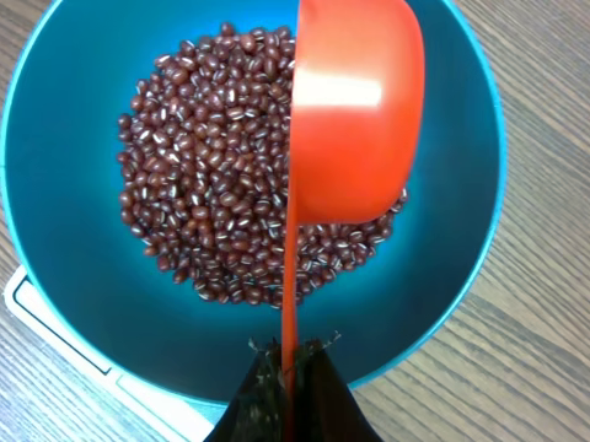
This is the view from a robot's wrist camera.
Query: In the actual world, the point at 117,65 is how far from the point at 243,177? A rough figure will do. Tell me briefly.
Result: Estimated: 7 centimetres.
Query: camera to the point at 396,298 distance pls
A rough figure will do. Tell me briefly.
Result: Approximately 16 centimetres.
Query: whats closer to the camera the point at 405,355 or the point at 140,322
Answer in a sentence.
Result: That's the point at 405,355.
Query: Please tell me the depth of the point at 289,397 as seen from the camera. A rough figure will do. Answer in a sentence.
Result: The point at 289,397 sits about 7 centimetres away.
